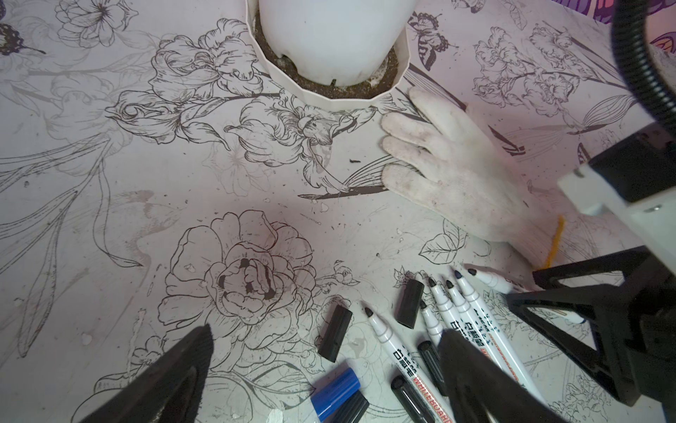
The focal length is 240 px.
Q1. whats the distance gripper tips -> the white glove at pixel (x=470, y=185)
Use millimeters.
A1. It's 215 mm.

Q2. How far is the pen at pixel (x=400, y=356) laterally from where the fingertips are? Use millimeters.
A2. About 55 mm right.

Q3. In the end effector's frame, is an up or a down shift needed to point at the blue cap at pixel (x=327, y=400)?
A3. It's down in the gripper's frame.

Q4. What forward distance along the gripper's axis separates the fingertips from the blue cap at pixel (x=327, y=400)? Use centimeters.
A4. 2.4 cm or so.

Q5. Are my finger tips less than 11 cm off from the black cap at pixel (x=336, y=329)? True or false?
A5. True.

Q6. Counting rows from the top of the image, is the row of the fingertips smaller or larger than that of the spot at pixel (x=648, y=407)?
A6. The row number is smaller for the fingertips.

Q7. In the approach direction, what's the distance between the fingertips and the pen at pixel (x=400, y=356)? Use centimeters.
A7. Around 4.8 cm to go.

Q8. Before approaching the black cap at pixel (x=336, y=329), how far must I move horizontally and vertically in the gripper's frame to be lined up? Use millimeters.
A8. It's 7 mm right and 63 mm down.

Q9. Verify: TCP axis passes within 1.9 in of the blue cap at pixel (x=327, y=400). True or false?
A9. False.

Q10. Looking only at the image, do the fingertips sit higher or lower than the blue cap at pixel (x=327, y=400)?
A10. The fingertips are higher in the image.

